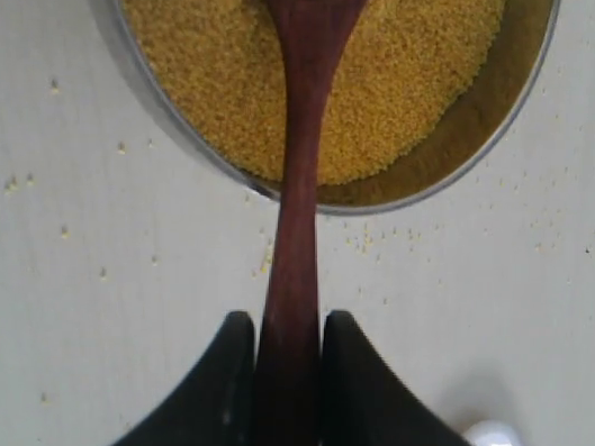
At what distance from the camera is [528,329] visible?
31.2 centimetres

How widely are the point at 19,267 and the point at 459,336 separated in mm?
205

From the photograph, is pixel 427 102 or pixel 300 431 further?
pixel 427 102

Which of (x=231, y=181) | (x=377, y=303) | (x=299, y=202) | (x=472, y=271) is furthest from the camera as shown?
(x=472, y=271)

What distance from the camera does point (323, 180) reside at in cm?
16.2

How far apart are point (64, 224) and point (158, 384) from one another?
0.222 ft

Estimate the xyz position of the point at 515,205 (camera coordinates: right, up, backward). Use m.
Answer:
(0.111, 0.009, -0.286)

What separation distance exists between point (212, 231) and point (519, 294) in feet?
0.606

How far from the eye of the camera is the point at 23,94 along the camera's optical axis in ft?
0.521

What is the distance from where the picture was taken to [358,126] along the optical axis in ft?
0.551

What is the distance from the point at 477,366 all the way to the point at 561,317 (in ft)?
0.230

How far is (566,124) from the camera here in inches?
11.57

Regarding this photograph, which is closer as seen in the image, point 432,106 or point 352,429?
point 352,429

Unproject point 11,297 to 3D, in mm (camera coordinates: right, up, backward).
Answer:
(-86, -22, -169)

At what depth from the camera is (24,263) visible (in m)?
0.168

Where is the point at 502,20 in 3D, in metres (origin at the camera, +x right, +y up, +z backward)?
(0.066, 0.065, -0.178)

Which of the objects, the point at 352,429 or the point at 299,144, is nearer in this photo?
the point at 352,429

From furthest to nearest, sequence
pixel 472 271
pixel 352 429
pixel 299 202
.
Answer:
1. pixel 472 271
2. pixel 299 202
3. pixel 352 429

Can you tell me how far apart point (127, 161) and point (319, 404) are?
0.362 feet

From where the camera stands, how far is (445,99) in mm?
180

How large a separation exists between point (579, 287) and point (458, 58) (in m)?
0.210

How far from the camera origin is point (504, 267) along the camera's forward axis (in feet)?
0.954

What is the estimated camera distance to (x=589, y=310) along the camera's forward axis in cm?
34.2
